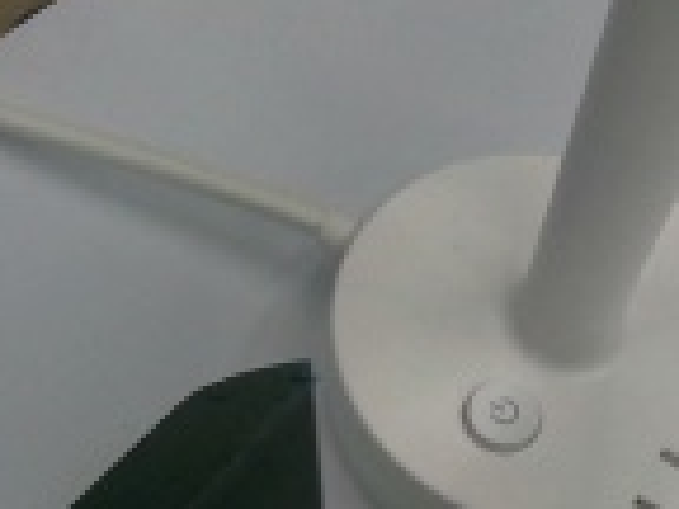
What distance is the round power button at pixel (502, 417) from the camera at?
around 20.8 centimetres

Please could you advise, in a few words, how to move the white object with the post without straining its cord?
Lift it gently, keeping the cord slack.

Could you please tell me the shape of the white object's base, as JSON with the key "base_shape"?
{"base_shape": "round"}

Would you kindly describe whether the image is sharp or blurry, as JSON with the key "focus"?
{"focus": "blurry"}

Is point (327, 172) farther from the camera than the upright stem at pixel (624, 148)?
yes

